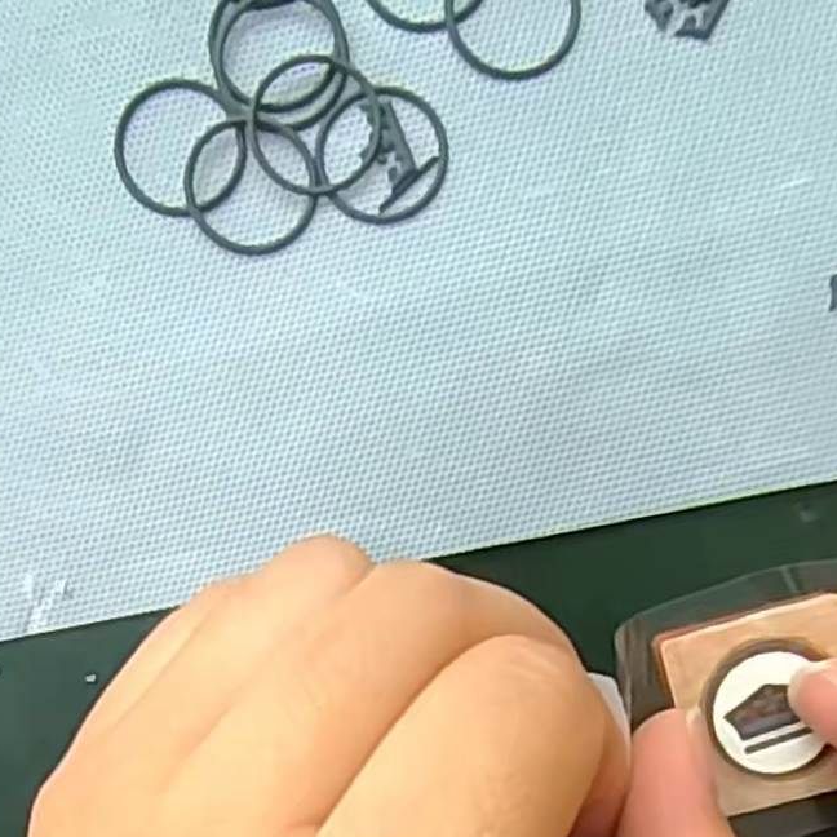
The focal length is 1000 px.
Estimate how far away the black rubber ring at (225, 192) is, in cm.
15.3
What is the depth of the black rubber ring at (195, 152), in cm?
15.4
